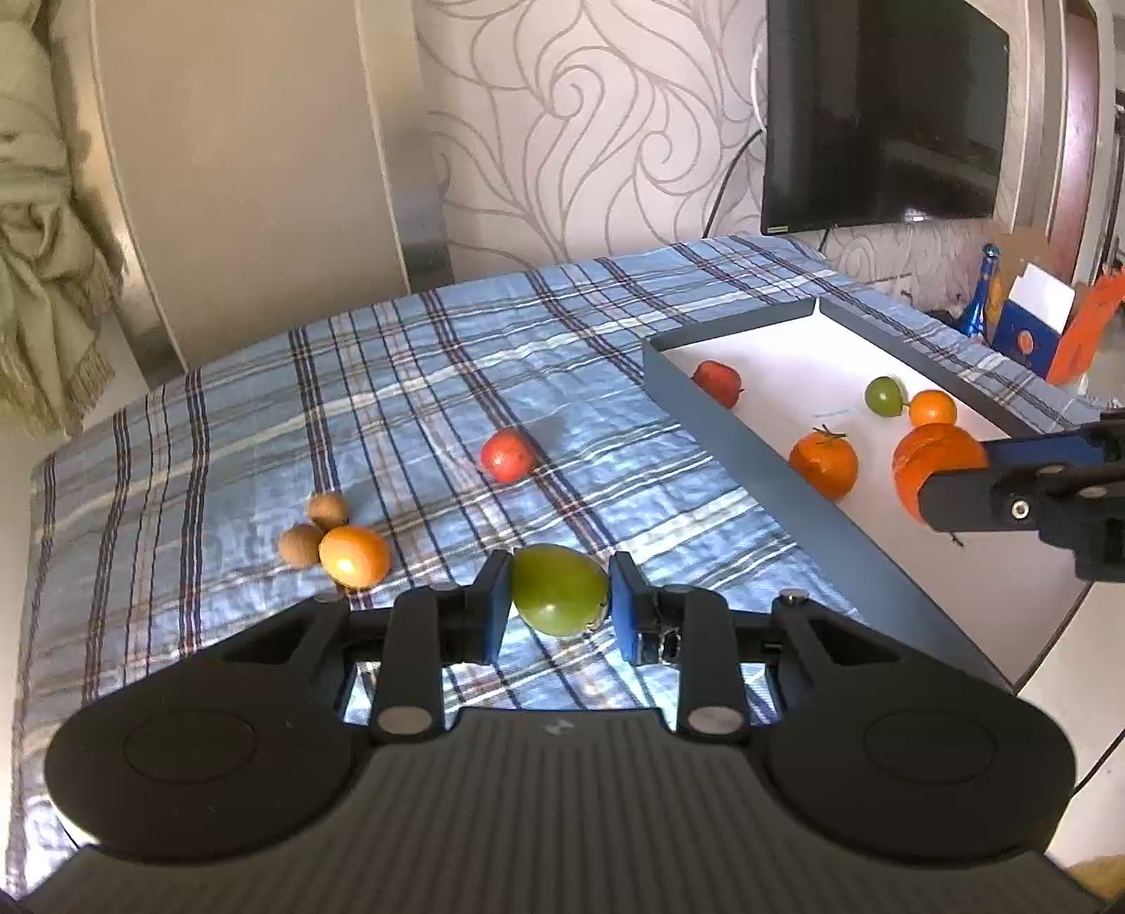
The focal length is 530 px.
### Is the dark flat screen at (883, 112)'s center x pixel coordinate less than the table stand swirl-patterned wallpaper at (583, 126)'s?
No.

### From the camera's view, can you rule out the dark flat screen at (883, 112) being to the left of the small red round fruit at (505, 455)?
Yes.

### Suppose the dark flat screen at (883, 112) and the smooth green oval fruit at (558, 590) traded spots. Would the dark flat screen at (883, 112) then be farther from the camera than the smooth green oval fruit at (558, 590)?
No.

